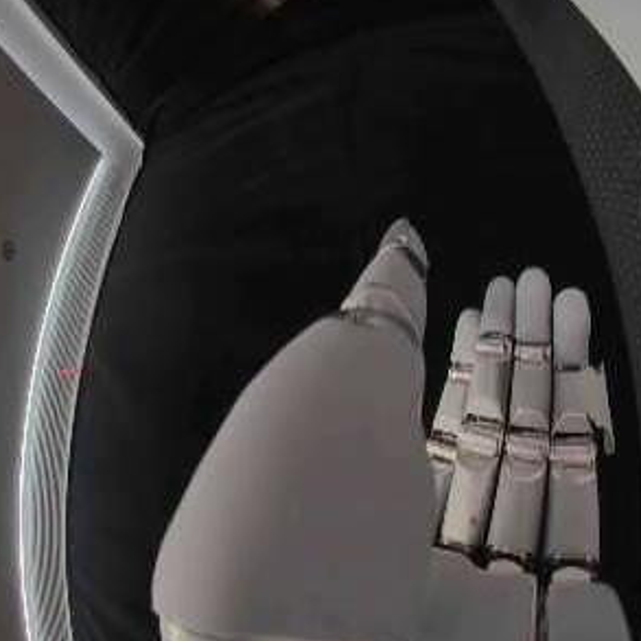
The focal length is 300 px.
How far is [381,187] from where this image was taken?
80.3 centimetres

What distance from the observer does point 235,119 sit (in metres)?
1.236

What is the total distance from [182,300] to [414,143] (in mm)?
854

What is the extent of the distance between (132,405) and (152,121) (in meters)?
1.334

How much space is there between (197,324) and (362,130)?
0.720 metres

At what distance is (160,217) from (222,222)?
43.1cm

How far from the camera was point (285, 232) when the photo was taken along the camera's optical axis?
2.958ft

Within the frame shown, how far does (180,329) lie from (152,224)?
0.565 metres

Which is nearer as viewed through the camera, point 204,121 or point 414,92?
point 414,92

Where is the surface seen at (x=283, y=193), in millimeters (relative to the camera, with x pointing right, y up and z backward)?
(-128, 331, -956)

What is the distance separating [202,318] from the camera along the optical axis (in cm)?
94.4

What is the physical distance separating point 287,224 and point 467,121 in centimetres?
58.9

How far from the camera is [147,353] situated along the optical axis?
1.012 metres

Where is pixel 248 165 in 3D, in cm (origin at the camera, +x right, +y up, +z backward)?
(-28.4, 47.1, -108.5)

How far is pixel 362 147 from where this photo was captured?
874 millimetres

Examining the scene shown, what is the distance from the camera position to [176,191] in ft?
4.129

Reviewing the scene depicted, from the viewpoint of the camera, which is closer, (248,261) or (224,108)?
(248,261)

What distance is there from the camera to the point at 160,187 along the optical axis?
52.71 inches

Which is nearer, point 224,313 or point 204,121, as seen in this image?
point 224,313

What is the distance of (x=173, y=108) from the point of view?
4.813 ft

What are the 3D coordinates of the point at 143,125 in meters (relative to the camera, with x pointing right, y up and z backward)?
(-1.087, 0.942, -1.534)
